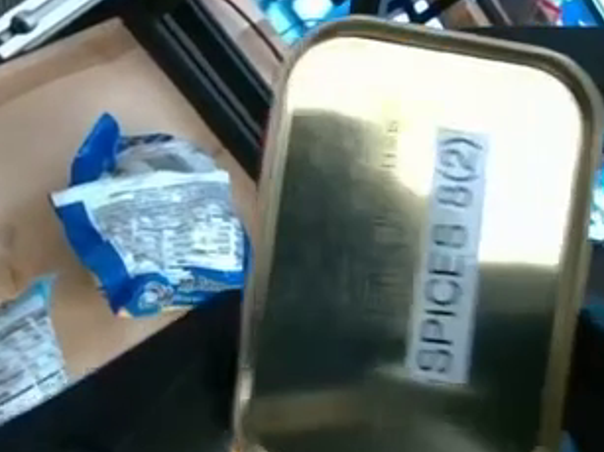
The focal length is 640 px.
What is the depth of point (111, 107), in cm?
39.5
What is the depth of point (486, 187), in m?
0.09
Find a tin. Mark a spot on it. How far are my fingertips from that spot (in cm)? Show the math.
Where the fingertips would meet: pixel (410, 321), depth ≈ 10.9 cm
Tin: pixel (435, 130), depth ≈ 9.0 cm
Ahead = object depth - fingertip depth = 9.0 - 10.9 = -1.9 cm
Right of the fingertips ≈ 0.2 cm
Down from the fingertips ≈ -3.0 cm
Distance = √(ahead² + right² + down²) = √((-1.9)² + 0.2² + (-3.0)²) = 3.6 cm
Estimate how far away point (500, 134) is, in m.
0.09
